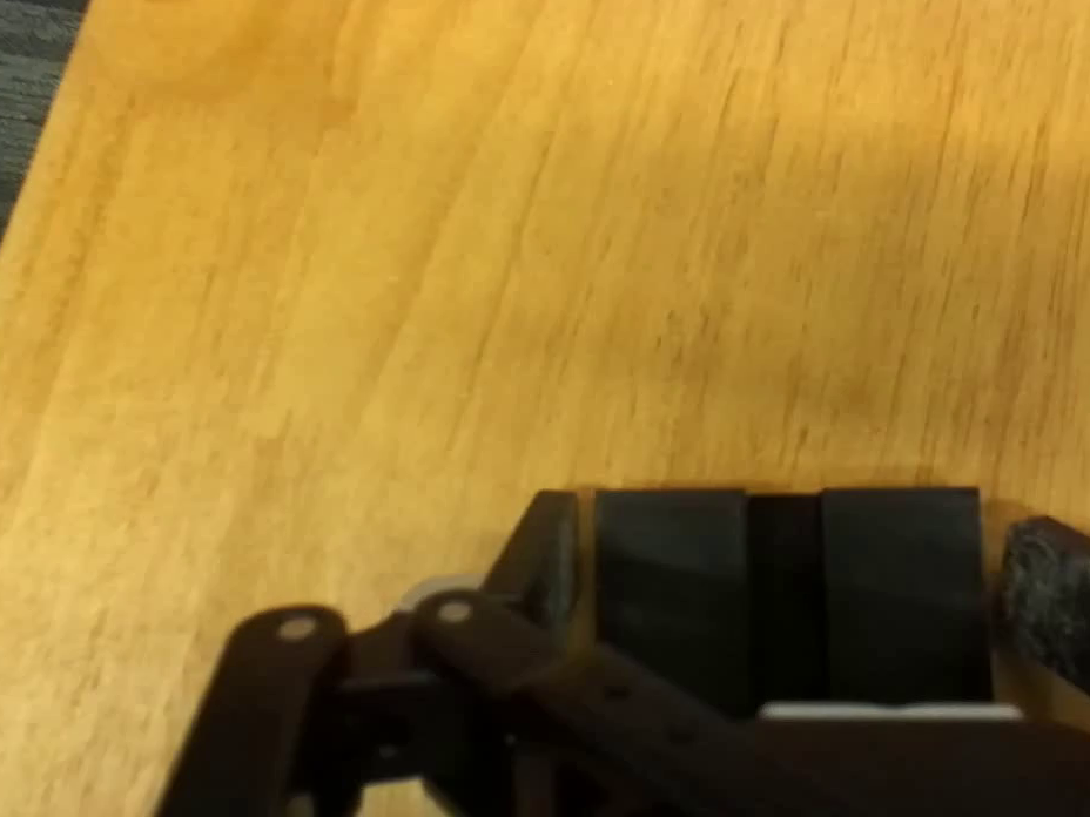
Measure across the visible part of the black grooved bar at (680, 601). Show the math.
Actual size ≈ 2.6 cm
Edges: (593, 603), (751, 600)
Size in the image = √((751 − 593)² + (603 − 600)²) = 158 px
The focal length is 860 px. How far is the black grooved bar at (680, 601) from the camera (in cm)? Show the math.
Depth = focal length × actual size / size in the image = 860 × 2.6 / 158 = 14.2 cm
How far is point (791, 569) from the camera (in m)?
0.14
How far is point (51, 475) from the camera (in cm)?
16.9
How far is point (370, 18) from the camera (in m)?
0.18
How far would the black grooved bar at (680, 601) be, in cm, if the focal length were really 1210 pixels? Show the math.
Depth = focal length × actual size / size in the image = 1210 × 2.6 / 158 = 19.9 cm
